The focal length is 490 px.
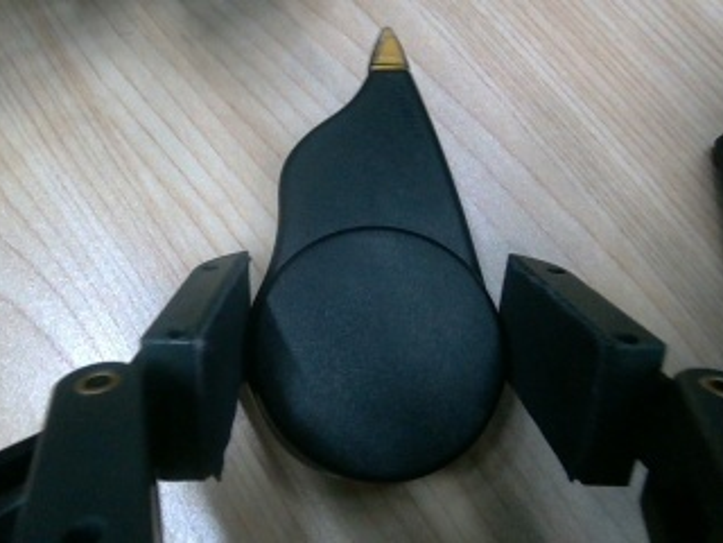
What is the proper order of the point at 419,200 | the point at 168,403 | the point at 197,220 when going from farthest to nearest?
the point at 197,220 → the point at 419,200 → the point at 168,403

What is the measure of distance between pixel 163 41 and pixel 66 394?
104mm

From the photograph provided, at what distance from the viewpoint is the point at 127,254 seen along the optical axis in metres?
0.111

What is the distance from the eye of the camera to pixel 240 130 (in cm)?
12.2

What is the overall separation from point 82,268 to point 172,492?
0.177ft

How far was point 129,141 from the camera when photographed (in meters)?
0.119

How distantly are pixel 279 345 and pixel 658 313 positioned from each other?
0.087 metres

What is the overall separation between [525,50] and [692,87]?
0.044 meters

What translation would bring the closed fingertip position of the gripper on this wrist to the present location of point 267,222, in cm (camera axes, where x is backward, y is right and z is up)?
(-0.2, -2.3, 1.8)

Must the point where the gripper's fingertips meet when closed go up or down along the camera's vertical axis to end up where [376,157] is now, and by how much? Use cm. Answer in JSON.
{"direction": "up", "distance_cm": 2.8}

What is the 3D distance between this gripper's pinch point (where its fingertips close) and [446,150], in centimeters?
4.3

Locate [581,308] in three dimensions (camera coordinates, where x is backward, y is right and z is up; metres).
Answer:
(-0.075, 0.032, -0.006)

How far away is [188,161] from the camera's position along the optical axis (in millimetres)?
118

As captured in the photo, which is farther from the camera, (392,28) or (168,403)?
(392,28)

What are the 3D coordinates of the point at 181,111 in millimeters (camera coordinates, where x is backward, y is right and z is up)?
(-122, -46, 41)

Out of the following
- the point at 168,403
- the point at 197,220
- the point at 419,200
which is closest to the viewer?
the point at 168,403

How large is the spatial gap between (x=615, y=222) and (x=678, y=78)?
47 mm

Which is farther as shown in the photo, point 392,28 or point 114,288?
point 392,28

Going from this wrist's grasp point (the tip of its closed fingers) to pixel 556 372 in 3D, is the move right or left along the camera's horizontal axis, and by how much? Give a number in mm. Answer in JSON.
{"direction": "right", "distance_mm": 29}

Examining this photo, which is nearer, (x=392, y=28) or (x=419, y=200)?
(x=419, y=200)

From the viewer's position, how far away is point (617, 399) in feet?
0.227

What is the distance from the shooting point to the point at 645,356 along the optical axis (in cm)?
6.7

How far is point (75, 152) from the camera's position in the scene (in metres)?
0.117

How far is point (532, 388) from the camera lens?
85mm

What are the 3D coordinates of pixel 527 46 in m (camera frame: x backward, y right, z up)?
(-0.134, 0.044, 0.060)

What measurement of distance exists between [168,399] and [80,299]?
56mm

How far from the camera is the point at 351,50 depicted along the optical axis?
0.427ft
